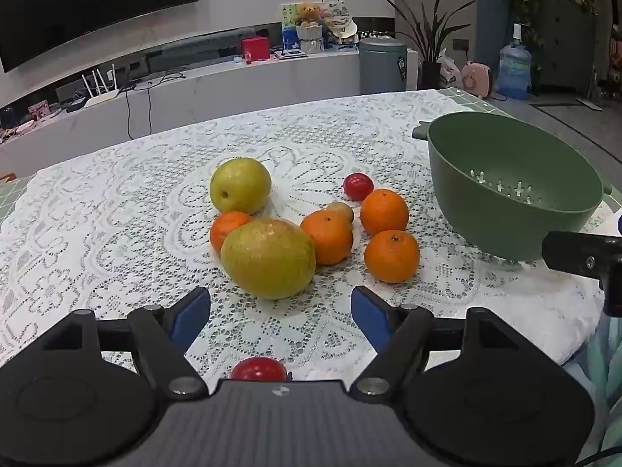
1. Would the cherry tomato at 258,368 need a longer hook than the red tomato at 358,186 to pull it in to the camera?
No.
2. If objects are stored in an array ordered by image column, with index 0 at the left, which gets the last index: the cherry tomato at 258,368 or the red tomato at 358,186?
The red tomato.
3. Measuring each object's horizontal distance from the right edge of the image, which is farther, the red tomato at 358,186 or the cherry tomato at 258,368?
The cherry tomato.
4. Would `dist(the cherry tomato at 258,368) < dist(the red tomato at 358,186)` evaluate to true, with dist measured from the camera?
Yes.
